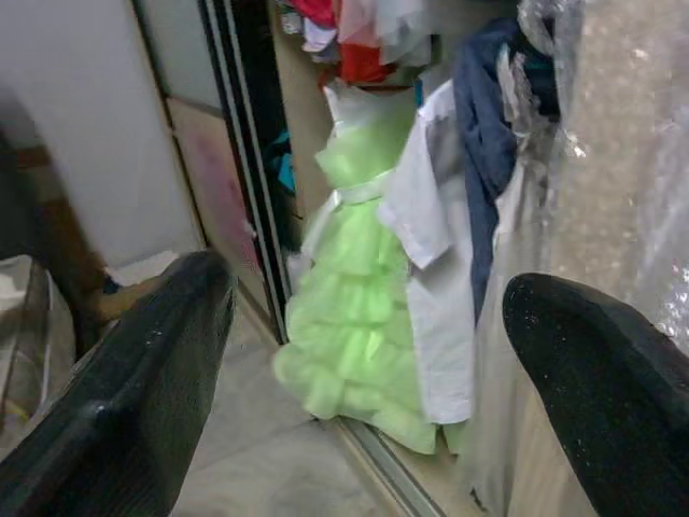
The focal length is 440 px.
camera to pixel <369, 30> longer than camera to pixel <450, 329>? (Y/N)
N

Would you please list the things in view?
There is a light green ruffled dress, white and dark blue garments, other clothes above them, clear plastic covering, a sliding door and two black gripper fingers.

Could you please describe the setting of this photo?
It is a room with an open wardrobe beside a pale floor.

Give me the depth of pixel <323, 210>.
roughly 822 mm

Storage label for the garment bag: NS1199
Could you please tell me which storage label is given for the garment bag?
It is NS1199.

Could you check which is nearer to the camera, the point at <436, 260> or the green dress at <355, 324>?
the point at <436, 260>

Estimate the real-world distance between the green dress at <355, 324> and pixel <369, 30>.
roughly 477 mm

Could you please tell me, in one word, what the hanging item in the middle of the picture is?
Dress

